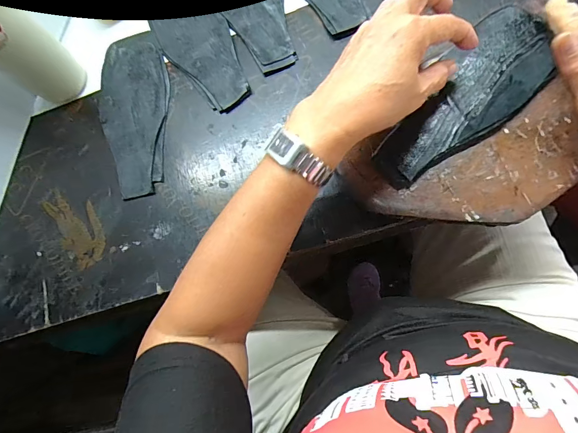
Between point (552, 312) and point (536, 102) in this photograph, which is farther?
point (552, 312)

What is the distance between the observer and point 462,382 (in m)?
0.20

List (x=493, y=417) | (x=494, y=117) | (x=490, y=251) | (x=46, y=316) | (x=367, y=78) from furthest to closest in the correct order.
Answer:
(x=490, y=251), (x=46, y=316), (x=494, y=117), (x=367, y=78), (x=493, y=417)

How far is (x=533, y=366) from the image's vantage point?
0.22m

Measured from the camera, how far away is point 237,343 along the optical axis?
0.904 ft

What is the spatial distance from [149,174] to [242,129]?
0.11m

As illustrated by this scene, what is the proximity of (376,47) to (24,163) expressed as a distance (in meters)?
0.41

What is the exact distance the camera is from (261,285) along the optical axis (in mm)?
266

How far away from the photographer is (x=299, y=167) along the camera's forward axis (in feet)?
0.78

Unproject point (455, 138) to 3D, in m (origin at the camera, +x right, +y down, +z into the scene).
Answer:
(0.148, -0.069, 0.301)

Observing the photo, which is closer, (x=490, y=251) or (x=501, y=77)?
(x=501, y=77)

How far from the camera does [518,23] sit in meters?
0.31

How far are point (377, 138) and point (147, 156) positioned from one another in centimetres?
24.9

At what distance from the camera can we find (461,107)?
1.005ft

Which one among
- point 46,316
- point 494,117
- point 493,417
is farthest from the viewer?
point 46,316

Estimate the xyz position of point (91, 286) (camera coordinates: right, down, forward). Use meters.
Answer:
(-0.212, 0.075, 0.356)

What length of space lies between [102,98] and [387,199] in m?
0.35

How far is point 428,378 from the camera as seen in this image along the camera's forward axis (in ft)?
0.69

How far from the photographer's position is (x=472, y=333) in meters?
0.26

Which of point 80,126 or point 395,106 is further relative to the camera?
point 80,126

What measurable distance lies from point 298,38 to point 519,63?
22.1 centimetres

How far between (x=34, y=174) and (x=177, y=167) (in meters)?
0.17

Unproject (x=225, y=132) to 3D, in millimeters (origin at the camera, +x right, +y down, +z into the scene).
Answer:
(-71, -93, 369)
